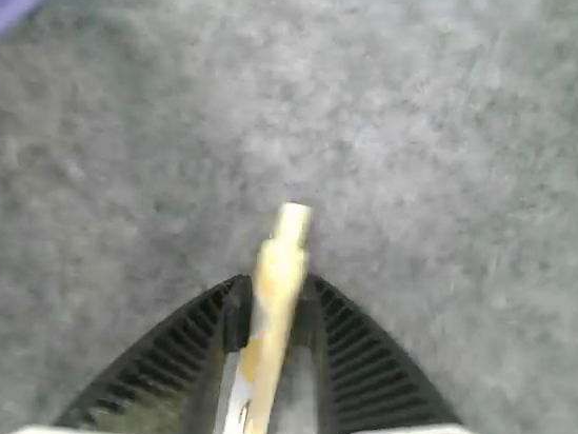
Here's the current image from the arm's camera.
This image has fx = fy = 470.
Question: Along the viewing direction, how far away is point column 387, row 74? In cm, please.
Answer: Close to 12.2 cm.

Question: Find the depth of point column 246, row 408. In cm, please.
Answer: The depth is 11.0 cm.

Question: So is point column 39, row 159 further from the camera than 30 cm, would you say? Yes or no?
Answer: No

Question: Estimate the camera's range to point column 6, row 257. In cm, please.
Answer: Roughly 12.5 cm from the viewpoint.

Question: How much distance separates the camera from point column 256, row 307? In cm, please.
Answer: It's roughly 11.2 cm from the lens.

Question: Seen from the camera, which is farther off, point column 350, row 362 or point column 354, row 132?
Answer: Point column 354, row 132 is more distant.

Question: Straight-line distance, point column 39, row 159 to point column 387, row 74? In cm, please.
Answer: Straight line: 9.3 cm.

